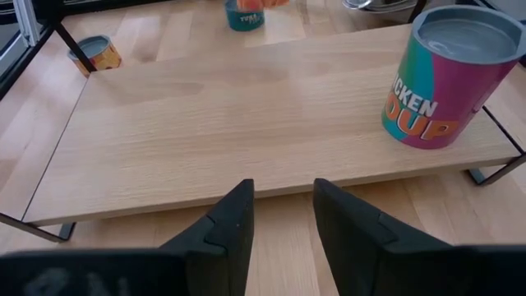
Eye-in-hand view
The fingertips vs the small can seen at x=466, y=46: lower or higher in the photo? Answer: lower
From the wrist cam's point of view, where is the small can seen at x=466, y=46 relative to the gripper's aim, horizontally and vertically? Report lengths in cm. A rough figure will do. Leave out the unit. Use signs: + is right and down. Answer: [+12, -6]
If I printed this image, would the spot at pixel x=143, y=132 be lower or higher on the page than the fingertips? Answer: higher
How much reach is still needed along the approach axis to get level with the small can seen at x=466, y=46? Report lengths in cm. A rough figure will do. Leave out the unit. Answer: 9
